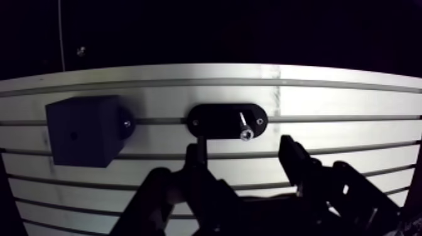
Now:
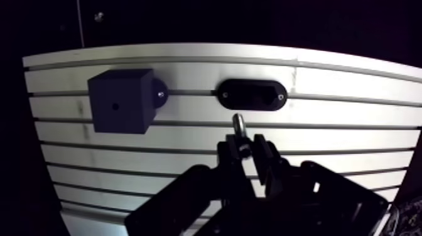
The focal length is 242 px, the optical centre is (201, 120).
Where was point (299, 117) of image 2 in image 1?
hidden
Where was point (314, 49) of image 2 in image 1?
[298, 65]
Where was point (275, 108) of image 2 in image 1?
[254, 135]
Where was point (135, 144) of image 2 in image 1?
[102, 180]
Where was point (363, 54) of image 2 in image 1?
[352, 67]
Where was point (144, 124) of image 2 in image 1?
[106, 157]
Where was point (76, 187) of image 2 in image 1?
[45, 225]
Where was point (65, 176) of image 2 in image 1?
[34, 213]
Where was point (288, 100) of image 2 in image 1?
[270, 124]
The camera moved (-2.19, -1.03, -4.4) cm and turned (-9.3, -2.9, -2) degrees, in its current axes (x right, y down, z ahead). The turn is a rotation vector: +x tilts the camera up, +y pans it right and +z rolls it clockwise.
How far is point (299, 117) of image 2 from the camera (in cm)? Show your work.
In image 1: hidden, so can't triangulate
Estimated depth ≈ 36.2 cm
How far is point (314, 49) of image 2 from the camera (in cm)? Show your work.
In image 1: (298, 65)
Lens distortion: too large to triangulate
Estimated depth ≈ 32.3 cm
